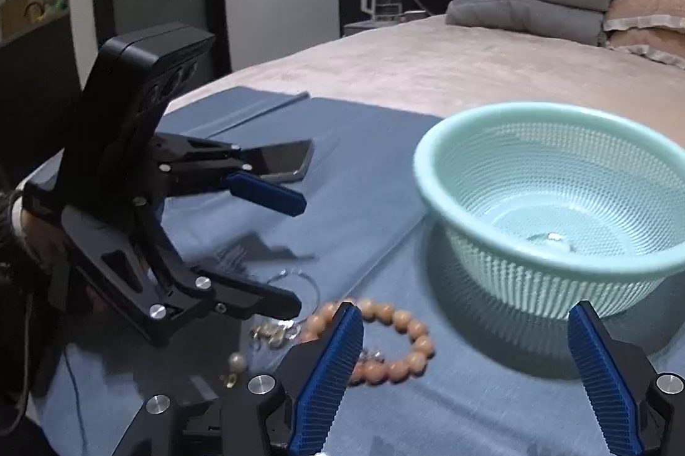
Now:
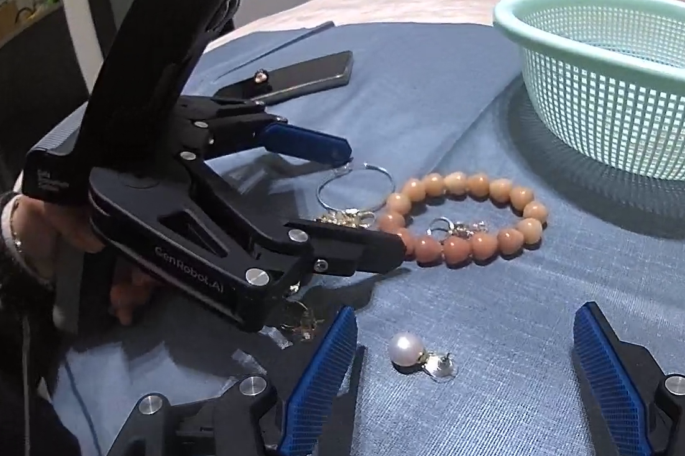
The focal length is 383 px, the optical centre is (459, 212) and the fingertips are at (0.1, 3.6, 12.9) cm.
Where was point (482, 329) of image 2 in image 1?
[357, 441]
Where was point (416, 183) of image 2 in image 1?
[332, 306]
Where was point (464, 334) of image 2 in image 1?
[344, 442]
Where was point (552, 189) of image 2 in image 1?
[448, 321]
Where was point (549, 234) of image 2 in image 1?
[434, 364]
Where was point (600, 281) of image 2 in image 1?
[464, 413]
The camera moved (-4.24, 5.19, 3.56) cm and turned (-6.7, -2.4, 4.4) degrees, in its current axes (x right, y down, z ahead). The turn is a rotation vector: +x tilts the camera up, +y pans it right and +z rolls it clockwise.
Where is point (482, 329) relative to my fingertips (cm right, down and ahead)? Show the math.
In image 1: (357, 441)
Lens distortion: too large to triangulate
Depth ≈ 13.7 cm
Right of the camera = (x - centre x) · depth / focal length = (482 - 459) · 13.7 / 383 = 0.8 cm
Down from the camera = (y - centre y) · depth / focal length = (329 - 212) · 13.7 / 383 = 4.2 cm
Offset = (right, down, depth) - fingertips = (0.8, 4.2, 13.7) - (0.1, 3.6, 12.9) = (0.7, 0.6, 0.8) cm
Between the fingers? maybe
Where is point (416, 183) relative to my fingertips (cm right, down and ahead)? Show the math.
In image 1: (332, 306)
Lens distortion: too large to triangulate
Depth ≈ 19.2 cm
Right of the camera = (x - centre x) · depth / focal length = (416 - 459) · 19.2 / 383 = -2.2 cm
Down from the camera = (y - centre y) · depth / focal length = (183 - 212) · 19.2 / 383 = -1.5 cm
Offset = (right, down, depth) - fingertips = (-2.2, -1.5, 19.2) - (0.1, 3.6, 12.9) = (-2.3, -5.1, 6.3) cm
Between the fingers? no
